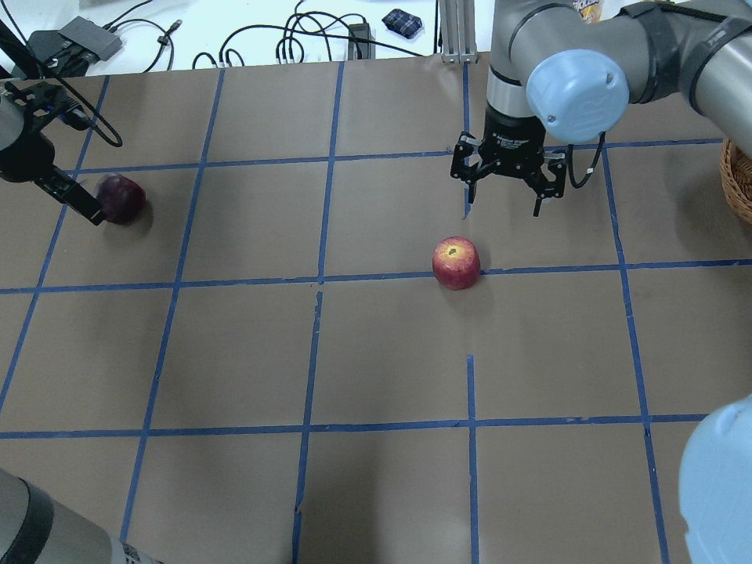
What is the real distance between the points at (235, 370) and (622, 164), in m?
0.72
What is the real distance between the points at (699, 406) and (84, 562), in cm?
72.1
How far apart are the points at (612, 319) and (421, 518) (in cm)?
40.0
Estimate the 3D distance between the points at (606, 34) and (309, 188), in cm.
64.2
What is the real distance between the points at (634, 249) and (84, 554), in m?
0.78
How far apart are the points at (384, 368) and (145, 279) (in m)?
0.44
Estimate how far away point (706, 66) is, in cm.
43.7
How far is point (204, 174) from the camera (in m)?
0.99
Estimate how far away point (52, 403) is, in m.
0.83
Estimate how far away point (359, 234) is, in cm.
92.8
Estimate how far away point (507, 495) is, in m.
0.74
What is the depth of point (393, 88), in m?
1.05
